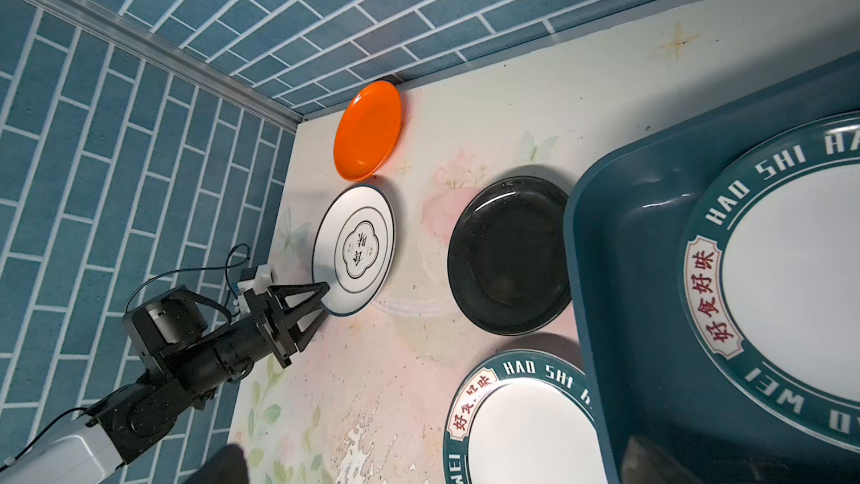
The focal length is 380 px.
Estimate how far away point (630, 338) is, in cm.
30.5
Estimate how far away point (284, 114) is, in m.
0.795
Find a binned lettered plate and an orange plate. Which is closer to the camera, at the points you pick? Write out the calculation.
Binned lettered plate: pixel (824, 256), depth: about 24.2 cm
Orange plate: pixel (368, 130), depth: about 60.4 cm
Comparison: 24.2 < 60.4
Answer: binned lettered plate
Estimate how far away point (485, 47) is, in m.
0.502
